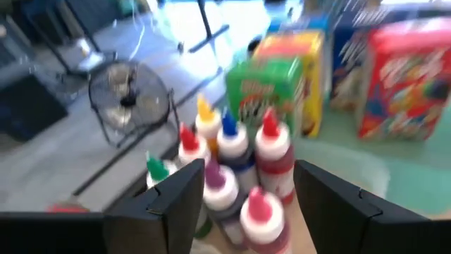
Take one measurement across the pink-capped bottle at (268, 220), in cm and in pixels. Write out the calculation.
Physical size ~ 2.7 cm
Endpoints: (241, 224), (284, 219)
Apparent size = sqrt((284 - 241)**2 + (224 - 219)**2) = 43 px
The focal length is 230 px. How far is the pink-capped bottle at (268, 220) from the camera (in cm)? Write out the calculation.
Distance = focal length * physical size / apparent size = 230 * 2.7 / 43 = 14.4 cm
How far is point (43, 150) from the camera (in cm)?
192.2
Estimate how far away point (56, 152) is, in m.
1.85
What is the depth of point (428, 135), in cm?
25.7
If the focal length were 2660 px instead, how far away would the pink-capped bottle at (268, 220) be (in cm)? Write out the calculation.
Distance = focal length * physical size / apparent size = 2660 * 2.7 / 43 = 167.0 cm
